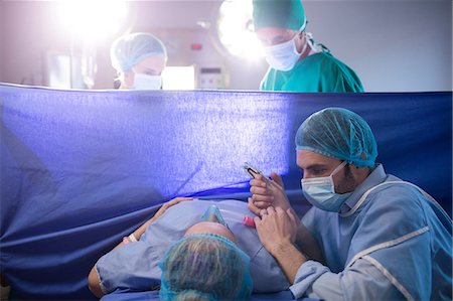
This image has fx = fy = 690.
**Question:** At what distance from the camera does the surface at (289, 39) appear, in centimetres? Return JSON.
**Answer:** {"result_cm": 301.2}

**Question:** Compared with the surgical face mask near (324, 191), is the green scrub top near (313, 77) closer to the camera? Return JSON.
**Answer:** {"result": false}

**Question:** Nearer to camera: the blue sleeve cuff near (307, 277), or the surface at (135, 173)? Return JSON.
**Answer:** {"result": "blue sleeve cuff near (307, 277)"}

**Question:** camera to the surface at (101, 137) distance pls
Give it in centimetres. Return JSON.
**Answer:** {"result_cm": 251.5}

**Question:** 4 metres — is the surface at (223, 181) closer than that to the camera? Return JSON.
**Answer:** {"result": true}

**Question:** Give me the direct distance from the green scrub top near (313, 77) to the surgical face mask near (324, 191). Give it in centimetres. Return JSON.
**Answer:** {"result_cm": 86.6}

